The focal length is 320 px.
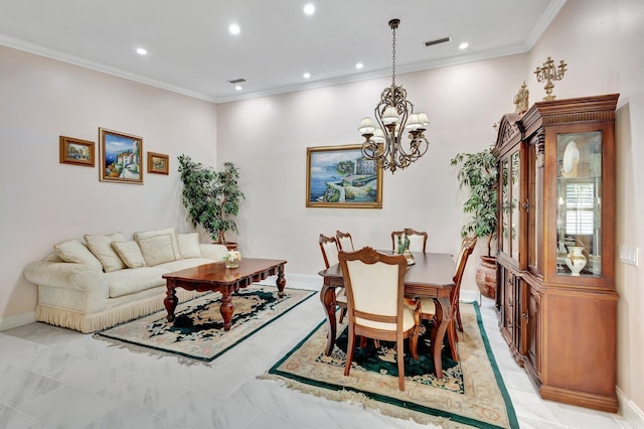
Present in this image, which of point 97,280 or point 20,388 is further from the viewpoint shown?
point 97,280

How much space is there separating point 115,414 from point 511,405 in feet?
8.55

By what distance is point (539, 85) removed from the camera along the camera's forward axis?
376 centimetres

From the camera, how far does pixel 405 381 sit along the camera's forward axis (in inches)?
95.1

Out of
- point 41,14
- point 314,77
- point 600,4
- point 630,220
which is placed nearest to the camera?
point 630,220

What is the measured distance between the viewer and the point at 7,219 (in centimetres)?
358

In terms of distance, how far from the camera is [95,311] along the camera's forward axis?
3.36 m

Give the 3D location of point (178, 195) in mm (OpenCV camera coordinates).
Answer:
(-2550, -331, 5684)

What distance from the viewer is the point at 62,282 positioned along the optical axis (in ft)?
11.3

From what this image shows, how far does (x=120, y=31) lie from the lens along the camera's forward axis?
12.1ft

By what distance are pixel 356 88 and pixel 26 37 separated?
4.23 metres

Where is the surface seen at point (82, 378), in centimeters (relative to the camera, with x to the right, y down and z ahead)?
(-186, 127, 247)

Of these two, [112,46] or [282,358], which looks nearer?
[282,358]

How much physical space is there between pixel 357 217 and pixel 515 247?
2555mm

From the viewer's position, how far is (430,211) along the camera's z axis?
4.74 m

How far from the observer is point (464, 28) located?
370cm

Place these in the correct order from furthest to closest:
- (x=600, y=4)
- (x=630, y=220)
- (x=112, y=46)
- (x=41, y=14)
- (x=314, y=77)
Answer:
(x=314, y=77) → (x=112, y=46) → (x=41, y=14) → (x=600, y=4) → (x=630, y=220)

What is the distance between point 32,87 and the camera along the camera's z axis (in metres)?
3.80

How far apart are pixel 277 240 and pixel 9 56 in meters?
4.16

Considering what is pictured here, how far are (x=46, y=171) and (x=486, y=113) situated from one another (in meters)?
5.76

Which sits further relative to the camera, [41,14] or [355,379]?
[41,14]

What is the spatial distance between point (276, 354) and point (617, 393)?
2.49 metres

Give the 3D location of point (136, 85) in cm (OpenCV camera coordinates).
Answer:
(-288, -201, 496)
